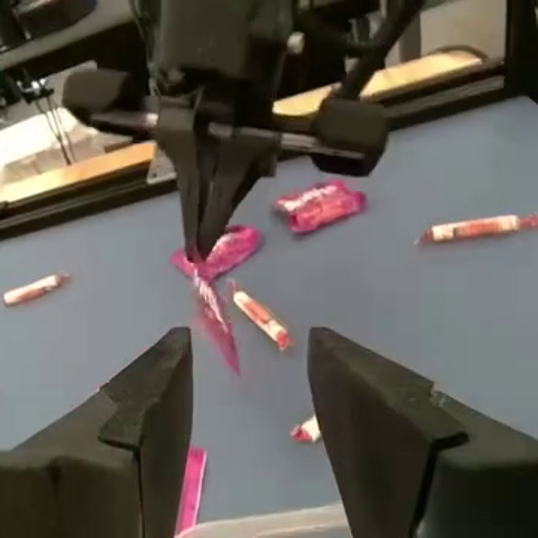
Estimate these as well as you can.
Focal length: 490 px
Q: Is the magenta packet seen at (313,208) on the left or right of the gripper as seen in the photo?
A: right
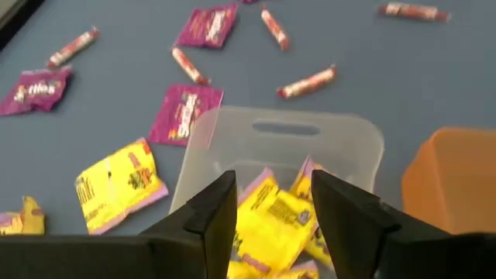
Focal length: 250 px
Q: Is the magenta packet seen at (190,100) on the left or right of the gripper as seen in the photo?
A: left
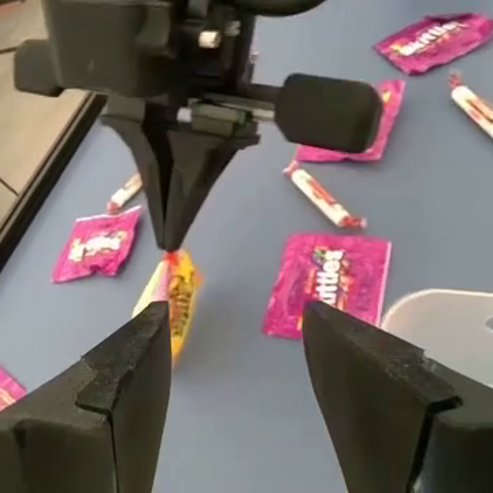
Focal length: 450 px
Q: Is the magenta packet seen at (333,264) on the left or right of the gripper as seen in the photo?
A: right
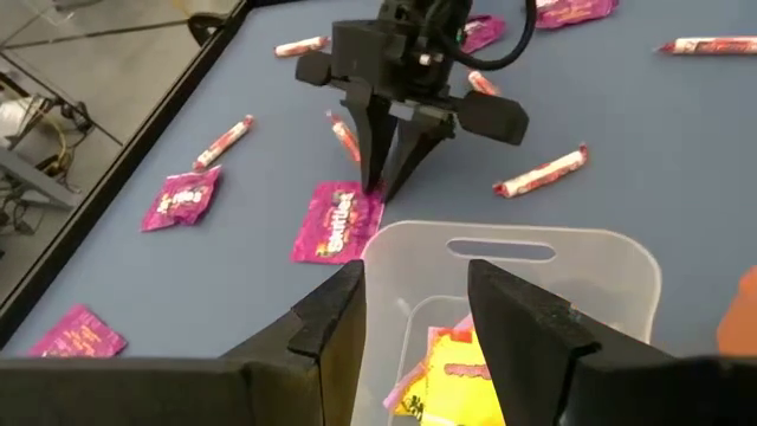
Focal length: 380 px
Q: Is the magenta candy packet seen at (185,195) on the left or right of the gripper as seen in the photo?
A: left
